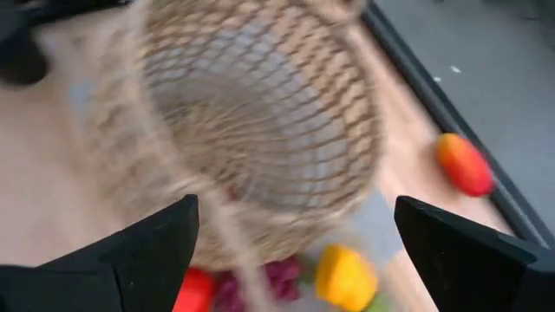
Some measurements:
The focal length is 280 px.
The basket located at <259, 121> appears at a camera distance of 45.8cm.
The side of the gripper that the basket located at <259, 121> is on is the left.
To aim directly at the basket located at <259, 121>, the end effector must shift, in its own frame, down.
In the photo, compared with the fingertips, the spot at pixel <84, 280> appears lower.
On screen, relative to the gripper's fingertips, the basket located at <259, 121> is higher.
